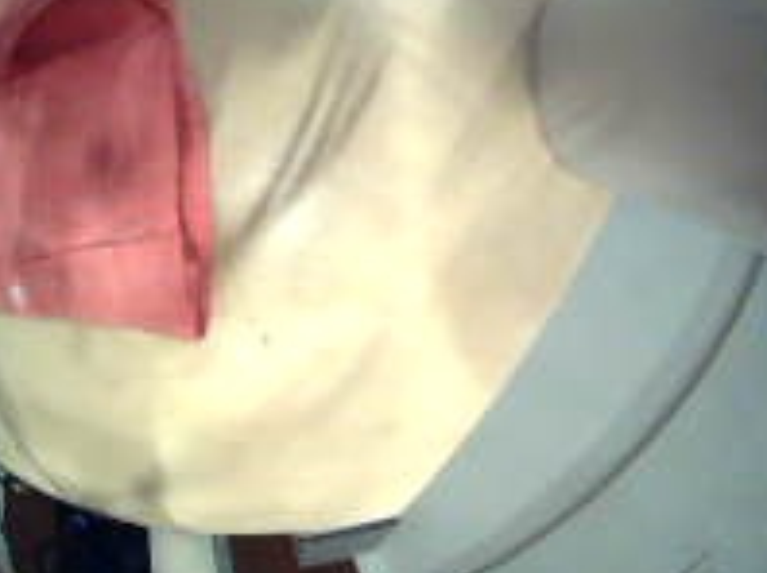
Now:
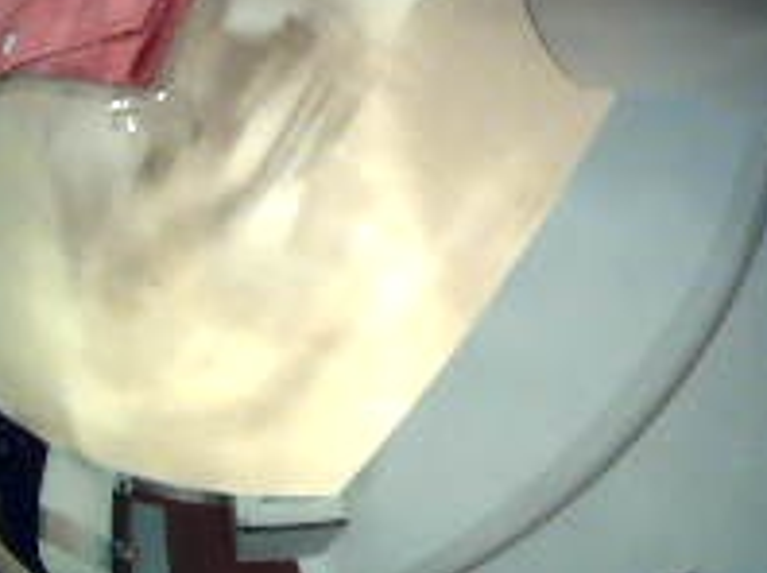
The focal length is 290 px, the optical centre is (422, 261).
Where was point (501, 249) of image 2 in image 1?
[517, 335]
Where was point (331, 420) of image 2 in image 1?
[389, 472]
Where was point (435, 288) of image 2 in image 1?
[464, 377]
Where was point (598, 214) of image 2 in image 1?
[607, 227]
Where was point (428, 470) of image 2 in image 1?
[466, 470]
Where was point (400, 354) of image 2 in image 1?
[440, 422]
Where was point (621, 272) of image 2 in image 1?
[632, 284]
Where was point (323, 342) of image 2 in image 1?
[381, 431]
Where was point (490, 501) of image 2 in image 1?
[524, 495]
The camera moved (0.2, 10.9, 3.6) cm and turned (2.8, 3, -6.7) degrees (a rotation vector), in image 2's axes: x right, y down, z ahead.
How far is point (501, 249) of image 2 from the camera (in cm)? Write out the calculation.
Match in image 1: (517, 335)
Lens distortion: small
With the camera's turn undone = (517, 335) rotated by (-2.8, -3, 6.7) degrees = (492, 359)
Shift in y = 359 - 249 = 110 px
Pixels from centre = 359 - 261 = 98 px
Depth = (focal length × move down - pixels from centre × move ahead) / shift = (290 × 10.9 - 98 × 3.6) / 110 = (3161 - 352.8) / 110 = 2808.2 / 110 = 25.5 cm
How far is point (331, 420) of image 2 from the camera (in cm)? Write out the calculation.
Match in image 1: (389, 472)
Lens distortion: too large to triangulate
Depth by eye ≈ 25.0 cm
